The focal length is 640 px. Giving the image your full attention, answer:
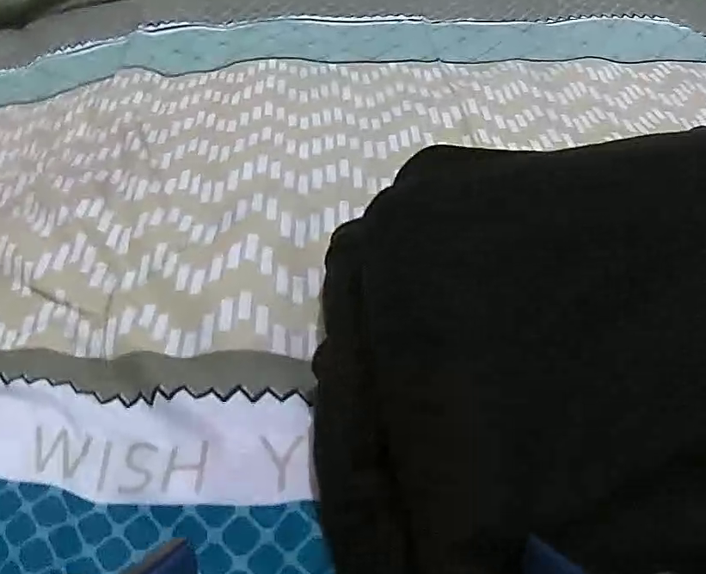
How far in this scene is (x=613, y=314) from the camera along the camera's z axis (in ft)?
0.490

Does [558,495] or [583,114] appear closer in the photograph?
[558,495]

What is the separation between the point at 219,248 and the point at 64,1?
0.451 metres

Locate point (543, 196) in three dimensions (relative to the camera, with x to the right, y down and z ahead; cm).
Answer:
(5.2, -2.6, 17.1)

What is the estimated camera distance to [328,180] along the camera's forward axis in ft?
0.975

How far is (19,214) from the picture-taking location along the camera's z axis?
27.4 cm

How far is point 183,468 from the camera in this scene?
0.599 ft

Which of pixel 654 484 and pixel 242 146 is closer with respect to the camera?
pixel 654 484

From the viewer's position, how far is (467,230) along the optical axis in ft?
0.551

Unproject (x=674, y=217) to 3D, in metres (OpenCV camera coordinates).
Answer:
(0.089, -0.022, 0.163)

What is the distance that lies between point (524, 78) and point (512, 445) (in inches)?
12.37

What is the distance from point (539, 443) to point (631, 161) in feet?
0.311

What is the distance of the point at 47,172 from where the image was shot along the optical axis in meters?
0.309

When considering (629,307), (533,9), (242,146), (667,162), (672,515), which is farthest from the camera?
(533,9)

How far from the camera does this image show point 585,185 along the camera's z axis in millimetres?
171

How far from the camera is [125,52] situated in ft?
1.420

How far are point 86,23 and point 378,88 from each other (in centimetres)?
29.5

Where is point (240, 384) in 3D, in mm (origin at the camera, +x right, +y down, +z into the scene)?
(-37, 31, 205)

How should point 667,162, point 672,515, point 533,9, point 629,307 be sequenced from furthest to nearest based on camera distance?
point 533,9, point 667,162, point 629,307, point 672,515

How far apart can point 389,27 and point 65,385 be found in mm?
357

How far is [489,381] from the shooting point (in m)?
0.145

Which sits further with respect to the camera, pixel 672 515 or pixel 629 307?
pixel 629 307

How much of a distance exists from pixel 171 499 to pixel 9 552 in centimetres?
5.3
